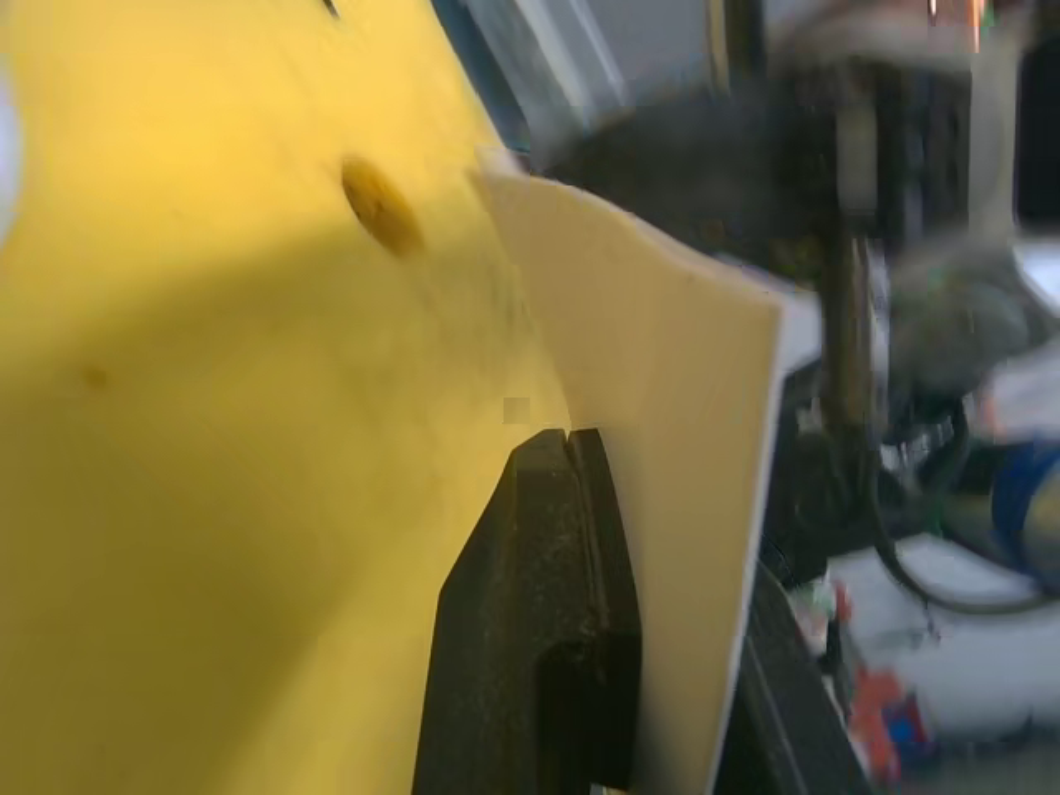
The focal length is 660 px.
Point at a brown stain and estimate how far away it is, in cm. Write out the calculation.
Location: (381, 207)
Edges: (345, 160), (414, 252)
Span in the image = √((414 - 345)² + (252 - 160)²) = 115 px
Physical span ≈ 3.8 cm
Distance from the camera = focal length × physical span / span in the image = 660 × 3.8 / 115 = 21.8 cm
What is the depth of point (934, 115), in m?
0.122
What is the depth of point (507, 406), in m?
0.254
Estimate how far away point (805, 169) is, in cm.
12.7
